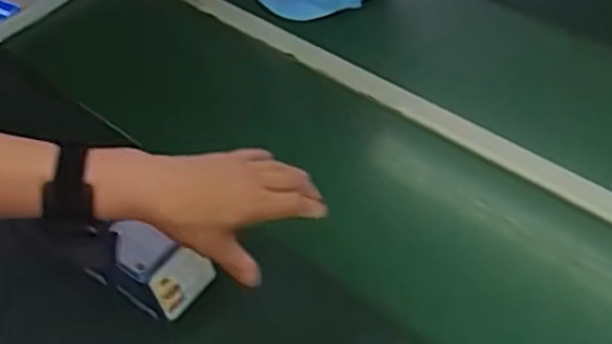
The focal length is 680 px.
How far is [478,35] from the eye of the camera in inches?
42.03

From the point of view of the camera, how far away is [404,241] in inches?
41.77

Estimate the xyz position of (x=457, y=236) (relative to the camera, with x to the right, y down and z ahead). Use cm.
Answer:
(22.7, 9.6, 100.1)

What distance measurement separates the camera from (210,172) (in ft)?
1.829

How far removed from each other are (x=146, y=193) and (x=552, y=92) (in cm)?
76.7

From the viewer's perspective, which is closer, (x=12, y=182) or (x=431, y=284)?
(x=12, y=182)

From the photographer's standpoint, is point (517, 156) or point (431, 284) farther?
point (431, 284)

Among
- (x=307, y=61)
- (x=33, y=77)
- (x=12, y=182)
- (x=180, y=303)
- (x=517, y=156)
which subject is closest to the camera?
(x=12, y=182)

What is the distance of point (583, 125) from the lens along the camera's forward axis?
3.510 ft

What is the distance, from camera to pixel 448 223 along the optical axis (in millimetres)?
1000

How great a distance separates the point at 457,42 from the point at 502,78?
0.314 feet

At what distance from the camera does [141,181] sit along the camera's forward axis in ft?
1.726

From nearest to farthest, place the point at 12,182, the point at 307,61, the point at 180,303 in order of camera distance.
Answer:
the point at 12,182 → the point at 180,303 → the point at 307,61

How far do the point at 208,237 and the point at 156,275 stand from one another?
0.554 feet

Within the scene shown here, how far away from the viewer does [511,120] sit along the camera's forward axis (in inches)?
43.21

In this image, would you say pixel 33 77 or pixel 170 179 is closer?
pixel 170 179

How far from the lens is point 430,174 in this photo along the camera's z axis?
38.71 inches

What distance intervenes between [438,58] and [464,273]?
35.0cm

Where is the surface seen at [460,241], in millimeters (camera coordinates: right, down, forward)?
(232, 103, 1003)

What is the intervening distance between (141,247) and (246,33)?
0.476m

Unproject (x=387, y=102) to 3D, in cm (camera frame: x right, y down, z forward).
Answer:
(11.7, -9.8, 95.4)

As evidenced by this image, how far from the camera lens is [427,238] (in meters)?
1.034

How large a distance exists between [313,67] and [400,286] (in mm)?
374
